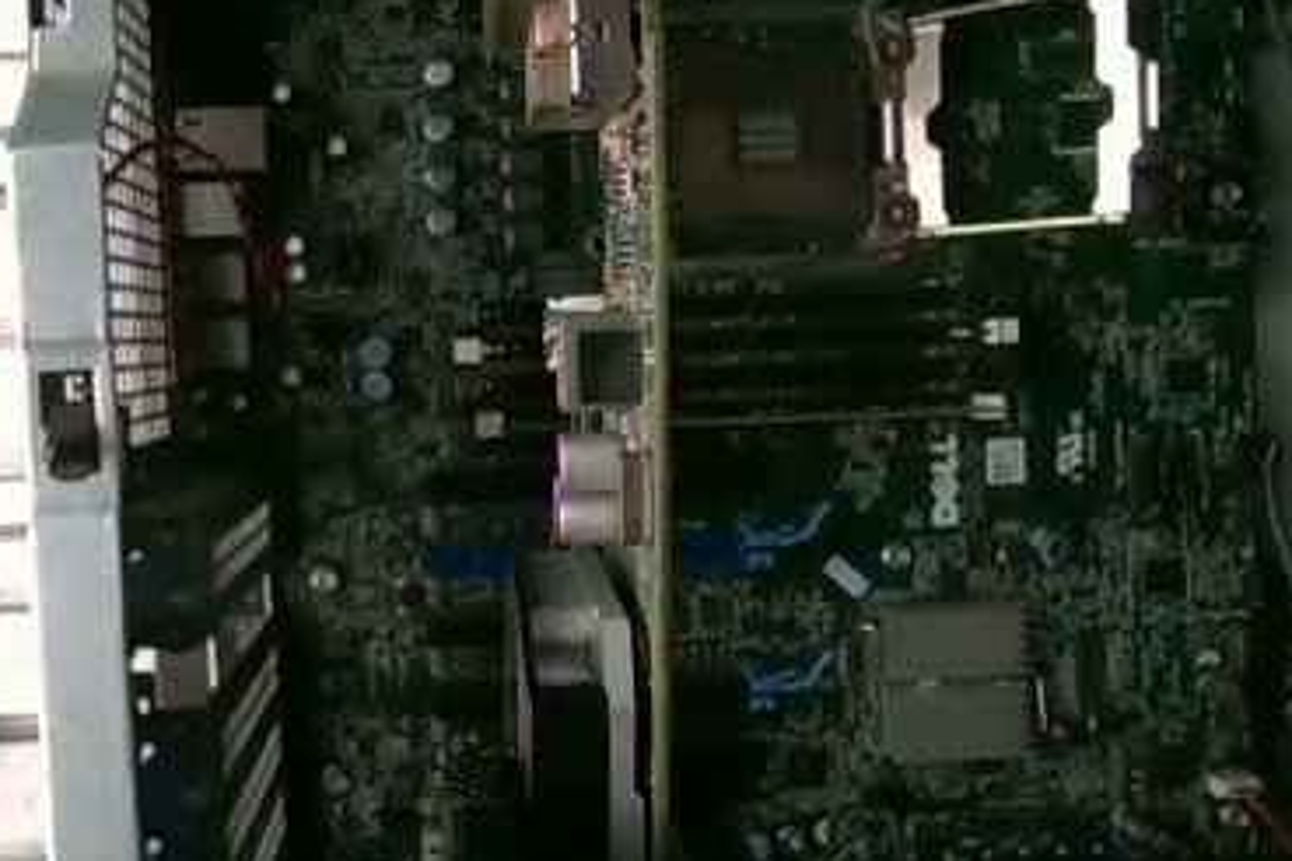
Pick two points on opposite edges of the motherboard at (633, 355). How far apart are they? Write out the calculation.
Real size ≈ 28.5 cm
Opposite edges: (267, 360), (1250, 349)
Size in pixels = √((1250 - 267)² + (360 - 349)²) = 983 px
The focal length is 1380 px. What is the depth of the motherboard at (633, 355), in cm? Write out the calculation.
Depth = focal length × real size / size in pixels = 1380 × 28.5 / 983 = 40.0 cm
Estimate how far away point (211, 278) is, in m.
0.377
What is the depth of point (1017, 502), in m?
0.400
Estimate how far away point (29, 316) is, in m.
0.243
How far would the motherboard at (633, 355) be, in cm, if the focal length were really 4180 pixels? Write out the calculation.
Depth = focal length × real size / size in pixels = 4180 × 28.5 / 983 = 121.2 cm
